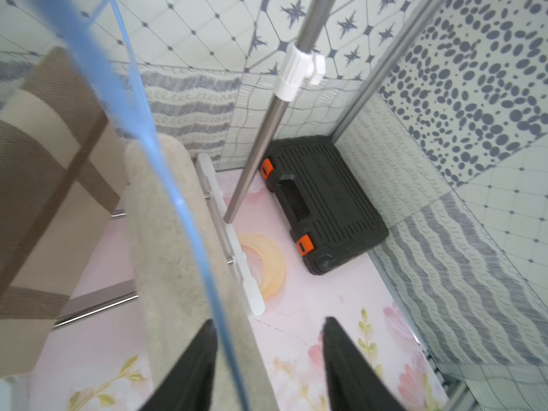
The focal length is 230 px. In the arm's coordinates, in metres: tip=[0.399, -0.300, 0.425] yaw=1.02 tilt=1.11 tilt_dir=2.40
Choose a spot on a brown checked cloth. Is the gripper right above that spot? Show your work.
Brown checked cloth: pixel (17, 199)
Where the gripper would land: (192, 361)
Error right in the picture ≈ -0.194 m
Error up in the picture ≈ 0.108 m
Picture right, in the arm's axes = (cos(yaw), sin(yaw)) = (cos(1.02), sin(1.02)) = (0.523, 0.852)
Picture up, in the arm's axes = (-sin(yaw), cos(yaw)) = (-0.852, 0.523)
Move = error right * picture right + error up * picture up = -0.194 * (0.523, 0.852) + 0.108 * (-0.852, 0.523) = (-0.193, -0.109) m
Goal = tip + move = (0.399, -0.300) + (-0.193, -0.109) = (0.206, -0.409) m
Length of the move = sqrt((-0.193)^2 + (-0.109)^2) = 0.222 m
Lined up (within 0.02 m)? 0.222 >= 0.02, so no
